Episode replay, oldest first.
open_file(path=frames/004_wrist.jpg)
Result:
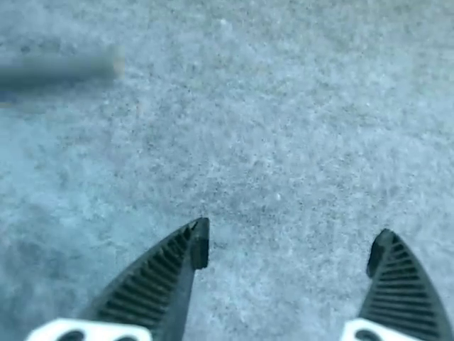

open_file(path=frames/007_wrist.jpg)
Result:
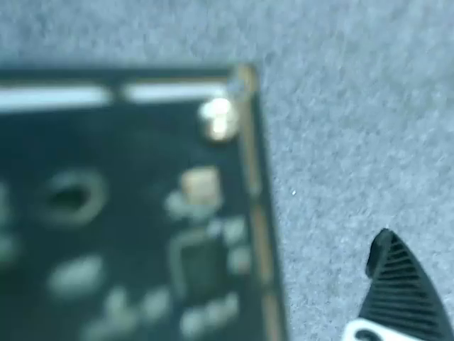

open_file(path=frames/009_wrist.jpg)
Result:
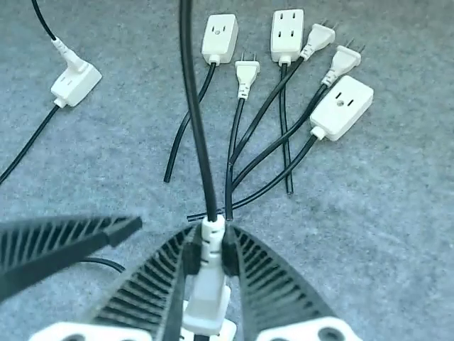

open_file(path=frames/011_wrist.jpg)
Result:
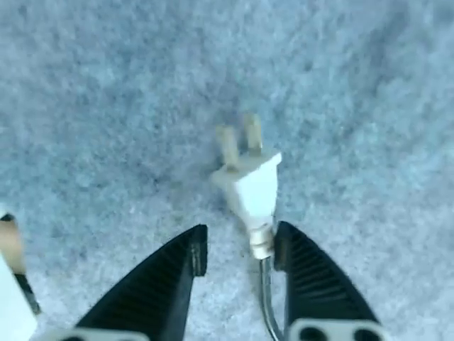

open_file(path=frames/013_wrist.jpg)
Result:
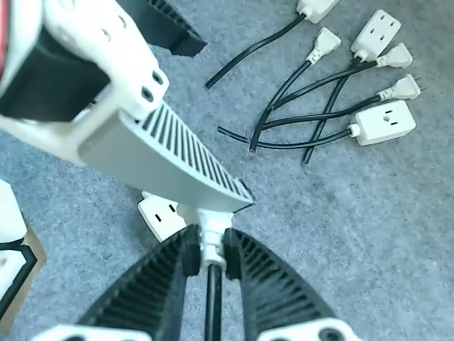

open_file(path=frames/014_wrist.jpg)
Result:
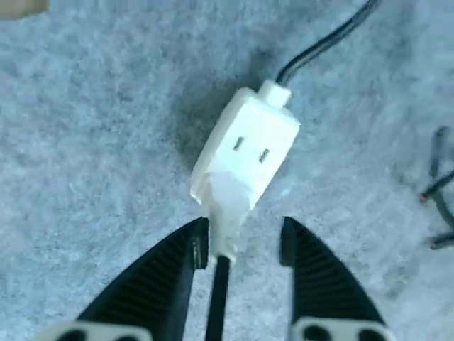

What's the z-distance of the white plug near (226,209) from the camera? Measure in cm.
~11.9cm
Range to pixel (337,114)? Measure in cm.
~14.0cm
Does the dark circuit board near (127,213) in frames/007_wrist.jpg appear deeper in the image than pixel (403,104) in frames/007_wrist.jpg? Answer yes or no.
no
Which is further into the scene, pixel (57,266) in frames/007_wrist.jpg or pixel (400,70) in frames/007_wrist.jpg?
pixel (400,70) in frames/007_wrist.jpg
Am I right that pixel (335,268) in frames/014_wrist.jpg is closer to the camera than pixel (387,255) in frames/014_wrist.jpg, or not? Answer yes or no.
yes
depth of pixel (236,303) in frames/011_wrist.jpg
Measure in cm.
~15.1cm
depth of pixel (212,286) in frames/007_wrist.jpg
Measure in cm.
~16.3cm
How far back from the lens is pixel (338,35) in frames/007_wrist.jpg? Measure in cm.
~19.6cm
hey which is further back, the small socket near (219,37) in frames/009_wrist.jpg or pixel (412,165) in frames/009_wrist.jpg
the small socket near (219,37) in frames/009_wrist.jpg
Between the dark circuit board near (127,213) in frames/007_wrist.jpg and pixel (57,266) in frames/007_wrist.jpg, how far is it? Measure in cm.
~3.9cm
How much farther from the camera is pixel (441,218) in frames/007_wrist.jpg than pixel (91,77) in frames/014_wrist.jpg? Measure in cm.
8.1cm
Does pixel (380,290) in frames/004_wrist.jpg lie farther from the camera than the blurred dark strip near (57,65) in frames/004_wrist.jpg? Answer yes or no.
no
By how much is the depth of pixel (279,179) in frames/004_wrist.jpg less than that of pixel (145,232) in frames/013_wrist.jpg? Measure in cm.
7.5cm
